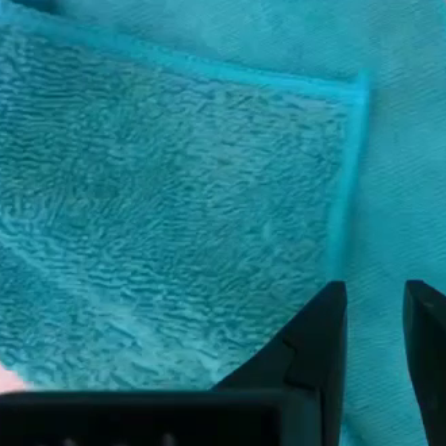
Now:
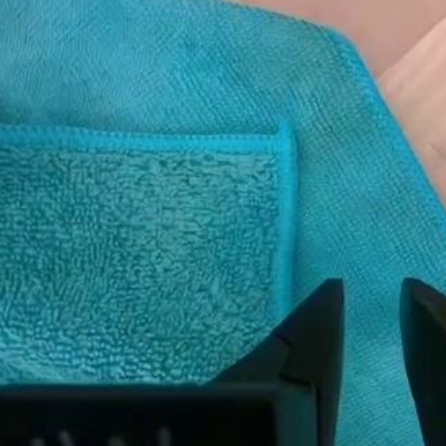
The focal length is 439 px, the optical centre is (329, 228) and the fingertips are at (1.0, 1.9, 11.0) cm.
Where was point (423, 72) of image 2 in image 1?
out of view
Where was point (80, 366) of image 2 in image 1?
[120, 289]
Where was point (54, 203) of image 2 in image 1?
[113, 117]
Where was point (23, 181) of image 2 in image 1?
[86, 88]
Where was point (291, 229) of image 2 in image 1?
[351, 185]
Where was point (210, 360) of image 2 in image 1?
[255, 302]
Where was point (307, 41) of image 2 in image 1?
out of view
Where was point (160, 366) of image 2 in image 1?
[204, 301]
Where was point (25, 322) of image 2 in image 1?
[68, 234]
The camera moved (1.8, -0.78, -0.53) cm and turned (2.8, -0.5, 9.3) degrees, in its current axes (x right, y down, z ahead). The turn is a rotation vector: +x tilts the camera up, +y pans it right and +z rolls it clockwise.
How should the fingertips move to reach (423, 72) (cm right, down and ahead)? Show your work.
Same point in image 1: out of view, so can't triangulate
Estimated depth ~ 13.6 cm
Right of the camera = (x - centre x) * depth / focal length = (423 - 329) * 13.6 / 439 = 2.9 cm
Down from the camera = (y - centre y) * depth / focal length = (72 - 228) * 13.6 / 439 = -4.8 cm
From the fingertips = (right, down, depth) - fingertips = (2.9, -4.8, 13.6) - (1.0, 1.9, 11.0) = (1.9, -6.7, 2.6) cm
If I closed now, would that point be between the fingertips? no
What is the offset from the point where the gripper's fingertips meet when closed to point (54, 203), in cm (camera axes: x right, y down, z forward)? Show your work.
Same point in image 1: (113, 117)
Lens distortion: small
Corrected for the turn = (113, 117) rotated by (-2.8, 0.5, -9.3) degrees = (107, 175)
Shift in x = 107 - 54 = 53 px
Pixels from centre = 107 - 329 = -222 px
Depth = (focal length * move right - pixels from centre * move ahead) / shift = (439 * 1.8 - (-222) * (-0.53)) / 53 = (790.2 - 117.66) / 53 = 672.54 / 53 = 12.7 cm
Right of the camera = (x - centre x) * depth / focal length = (54 - 329) * 12.7 / 439 = -8.0 cm
Down from the camera = (y - centre y) * depth / focal length = (203 - 228) * 12.7 / 439 = -0.7 cm
From the fingertips = (right, down, depth) - fingertips = (-8.0, -0.7, 12.7) - (1.0, 1.9, 11.0) = (-9.0, -2.6, 1.7) cm
If I closed now, would that point be between the fingertips? no
